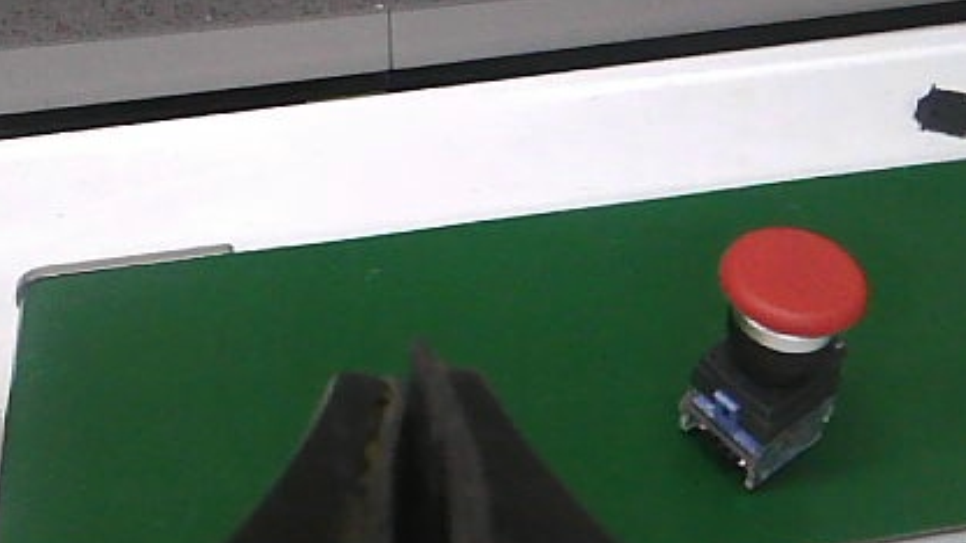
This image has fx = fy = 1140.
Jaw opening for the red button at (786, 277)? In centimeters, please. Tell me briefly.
It's about 3.7 cm across.
